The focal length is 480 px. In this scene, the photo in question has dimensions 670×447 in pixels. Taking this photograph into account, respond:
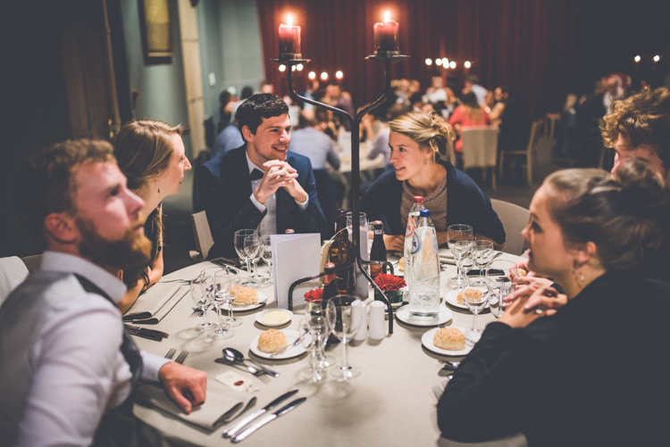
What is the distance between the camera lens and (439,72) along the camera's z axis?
12.7 meters

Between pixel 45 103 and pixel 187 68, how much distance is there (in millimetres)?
3647

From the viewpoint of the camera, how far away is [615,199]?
1.03 metres

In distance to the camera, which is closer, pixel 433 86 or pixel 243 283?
pixel 243 283

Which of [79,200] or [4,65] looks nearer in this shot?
[79,200]

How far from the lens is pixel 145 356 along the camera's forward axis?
1.21 metres

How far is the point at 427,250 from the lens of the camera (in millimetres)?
1529

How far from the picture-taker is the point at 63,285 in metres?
0.90

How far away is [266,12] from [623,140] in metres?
12.4

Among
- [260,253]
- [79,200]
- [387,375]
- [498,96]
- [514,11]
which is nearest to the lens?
[79,200]

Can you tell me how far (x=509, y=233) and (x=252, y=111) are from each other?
1480mm

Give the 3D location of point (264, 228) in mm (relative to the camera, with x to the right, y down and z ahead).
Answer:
(-360, 28, 2459)

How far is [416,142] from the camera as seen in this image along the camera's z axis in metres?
2.32

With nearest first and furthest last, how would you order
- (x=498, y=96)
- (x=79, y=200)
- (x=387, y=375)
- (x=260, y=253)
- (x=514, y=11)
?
(x=79, y=200) → (x=387, y=375) → (x=260, y=253) → (x=498, y=96) → (x=514, y=11)

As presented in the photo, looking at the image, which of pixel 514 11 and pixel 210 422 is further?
pixel 514 11

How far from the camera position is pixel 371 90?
43.9 ft

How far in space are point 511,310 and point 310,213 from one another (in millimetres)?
1336

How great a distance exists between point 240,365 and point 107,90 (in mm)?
3328

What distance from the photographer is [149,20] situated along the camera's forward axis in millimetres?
5125

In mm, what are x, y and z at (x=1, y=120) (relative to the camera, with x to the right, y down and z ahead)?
(-2295, -707, 3295)

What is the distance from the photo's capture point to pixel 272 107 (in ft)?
7.88

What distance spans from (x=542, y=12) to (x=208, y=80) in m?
7.94

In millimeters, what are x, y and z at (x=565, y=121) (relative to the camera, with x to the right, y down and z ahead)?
(4347, -1917, 9016)
